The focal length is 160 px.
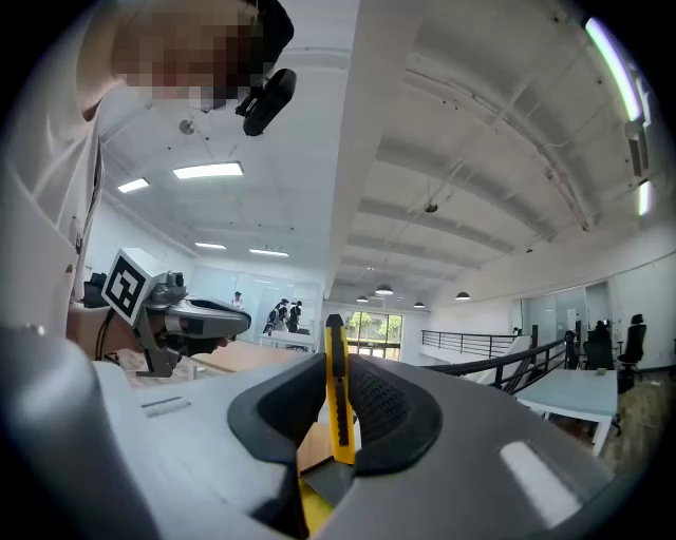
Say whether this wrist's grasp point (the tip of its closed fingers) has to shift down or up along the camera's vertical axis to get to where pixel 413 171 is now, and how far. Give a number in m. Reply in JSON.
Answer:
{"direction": "up", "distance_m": 1.695}

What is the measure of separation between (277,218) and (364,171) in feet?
12.925

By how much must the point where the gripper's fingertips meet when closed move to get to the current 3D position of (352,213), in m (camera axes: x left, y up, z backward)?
(-0.127, 0.565, -1.230)

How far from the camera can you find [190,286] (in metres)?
4.781

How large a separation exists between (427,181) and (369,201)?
1.302 m

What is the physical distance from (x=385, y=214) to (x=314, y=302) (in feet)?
12.221

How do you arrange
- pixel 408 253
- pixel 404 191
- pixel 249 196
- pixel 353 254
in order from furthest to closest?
1. pixel 353 254
2. pixel 408 253
3. pixel 249 196
4. pixel 404 191

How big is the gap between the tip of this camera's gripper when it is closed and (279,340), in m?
2.986

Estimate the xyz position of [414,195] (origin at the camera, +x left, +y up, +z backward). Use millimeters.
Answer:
(-1551, 1571, -2899)

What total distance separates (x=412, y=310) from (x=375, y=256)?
3989 millimetres

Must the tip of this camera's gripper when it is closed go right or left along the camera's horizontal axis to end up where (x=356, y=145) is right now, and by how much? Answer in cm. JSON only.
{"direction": "right", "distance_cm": 10.4}

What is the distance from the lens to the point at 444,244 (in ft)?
14.446

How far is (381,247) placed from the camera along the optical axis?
16.003 feet

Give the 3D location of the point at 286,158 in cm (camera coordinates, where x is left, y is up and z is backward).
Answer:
(89.5, 197.8, -236.2)

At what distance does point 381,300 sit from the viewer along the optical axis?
25.335 feet

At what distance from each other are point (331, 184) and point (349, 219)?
1938 millimetres

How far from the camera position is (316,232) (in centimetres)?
477.9

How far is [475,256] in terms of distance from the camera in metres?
4.729

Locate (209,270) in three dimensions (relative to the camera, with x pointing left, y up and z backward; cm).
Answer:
(487.1, 7.6, -510.3)

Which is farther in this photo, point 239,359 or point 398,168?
point 398,168

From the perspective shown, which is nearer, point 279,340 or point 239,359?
point 239,359

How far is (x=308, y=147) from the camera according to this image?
2129mm

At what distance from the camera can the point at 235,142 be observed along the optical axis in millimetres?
1953

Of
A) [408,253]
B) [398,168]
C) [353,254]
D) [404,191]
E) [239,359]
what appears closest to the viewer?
[239,359]

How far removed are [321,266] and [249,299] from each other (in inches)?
110.60

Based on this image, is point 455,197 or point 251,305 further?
point 251,305

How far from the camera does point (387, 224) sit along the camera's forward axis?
3986 millimetres
